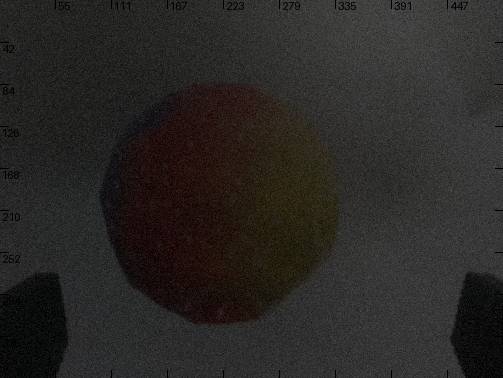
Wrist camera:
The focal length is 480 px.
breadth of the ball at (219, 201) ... 5.9 cm
